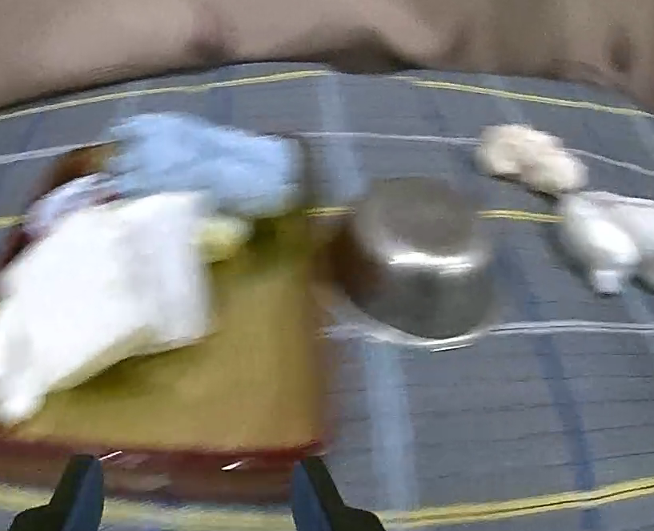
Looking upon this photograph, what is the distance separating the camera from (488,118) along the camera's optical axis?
479 mm

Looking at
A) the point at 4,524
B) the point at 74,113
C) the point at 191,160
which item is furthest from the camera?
the point at 74,113

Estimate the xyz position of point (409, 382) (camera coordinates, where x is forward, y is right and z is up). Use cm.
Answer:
(24.7, 4.4, -5.8)

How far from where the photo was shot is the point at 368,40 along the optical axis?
506 millimetres

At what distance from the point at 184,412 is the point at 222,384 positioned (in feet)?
0.081

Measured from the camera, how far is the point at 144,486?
179mm

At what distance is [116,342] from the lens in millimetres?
196

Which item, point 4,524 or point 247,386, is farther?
point 247,386

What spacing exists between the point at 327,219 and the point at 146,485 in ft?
0.713

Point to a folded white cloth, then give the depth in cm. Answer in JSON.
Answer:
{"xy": [108, 293], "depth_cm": 20.1}

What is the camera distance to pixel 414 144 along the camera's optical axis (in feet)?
1.396

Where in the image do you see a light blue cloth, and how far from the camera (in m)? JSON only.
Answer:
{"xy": [204, 161], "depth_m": 0.272}

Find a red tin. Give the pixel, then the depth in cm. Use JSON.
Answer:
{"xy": [171, 468], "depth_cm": 16.7}

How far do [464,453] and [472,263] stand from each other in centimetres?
10.1

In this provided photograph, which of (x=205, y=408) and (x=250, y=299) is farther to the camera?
(x=250, y=299)

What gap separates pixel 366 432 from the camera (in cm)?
22.4

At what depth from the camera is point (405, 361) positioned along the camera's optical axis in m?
0.257

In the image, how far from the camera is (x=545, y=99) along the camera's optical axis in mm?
527

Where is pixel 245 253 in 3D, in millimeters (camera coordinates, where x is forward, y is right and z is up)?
(307, -51, 8)

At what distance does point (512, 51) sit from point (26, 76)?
1.873ft
